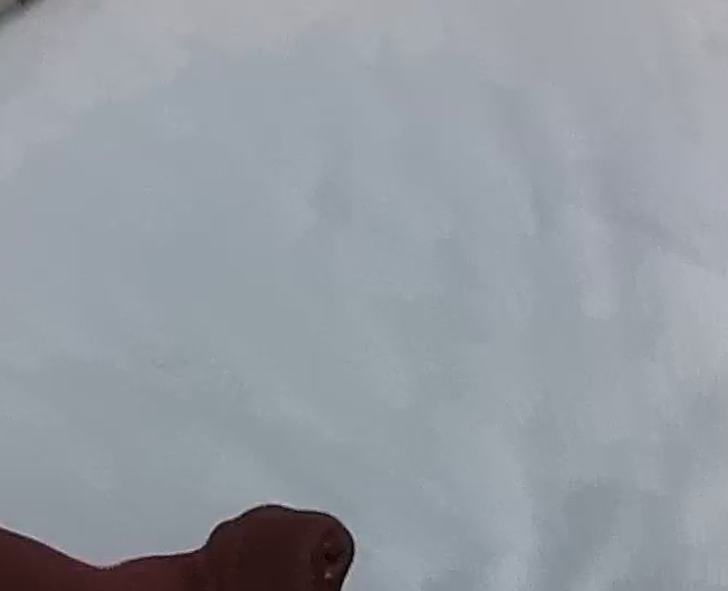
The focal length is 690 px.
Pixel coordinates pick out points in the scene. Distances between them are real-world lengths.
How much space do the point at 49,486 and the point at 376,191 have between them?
19.1 cm

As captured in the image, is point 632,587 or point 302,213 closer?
point 632,587

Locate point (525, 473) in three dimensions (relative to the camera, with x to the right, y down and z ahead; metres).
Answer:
(0.051, 0.053, 0.203)

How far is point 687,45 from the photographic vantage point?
0.370 meters

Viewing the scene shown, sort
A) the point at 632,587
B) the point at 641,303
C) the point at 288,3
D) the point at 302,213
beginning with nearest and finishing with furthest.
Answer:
1. the point at 632,587
2. the point at 641,303
3. the point at 302,213
4. the point at 288,3

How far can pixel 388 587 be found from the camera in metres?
0.186

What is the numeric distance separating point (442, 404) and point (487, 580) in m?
0.064

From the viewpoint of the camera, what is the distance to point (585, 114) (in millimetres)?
330

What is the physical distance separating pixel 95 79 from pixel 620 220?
393 mm

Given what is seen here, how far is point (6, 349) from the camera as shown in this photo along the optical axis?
0.299 m

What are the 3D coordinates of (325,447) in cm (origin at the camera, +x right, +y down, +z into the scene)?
(-1.3, 5.1, 22.5)

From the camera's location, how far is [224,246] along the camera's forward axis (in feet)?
1.025

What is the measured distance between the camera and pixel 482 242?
0.278 meters

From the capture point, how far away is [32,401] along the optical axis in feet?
0.889

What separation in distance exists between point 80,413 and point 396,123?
0.212 meters

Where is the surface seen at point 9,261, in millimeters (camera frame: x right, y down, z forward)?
(-194, -27, 347)

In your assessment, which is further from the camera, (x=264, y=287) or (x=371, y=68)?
(x=371, y=68)

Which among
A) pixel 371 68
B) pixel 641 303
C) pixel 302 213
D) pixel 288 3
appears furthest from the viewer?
pixel 288 3

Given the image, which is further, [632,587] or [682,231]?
[682,231]

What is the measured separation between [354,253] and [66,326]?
137 mm

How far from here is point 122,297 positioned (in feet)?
0.997

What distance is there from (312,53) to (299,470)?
30.3 cm

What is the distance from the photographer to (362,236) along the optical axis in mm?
296
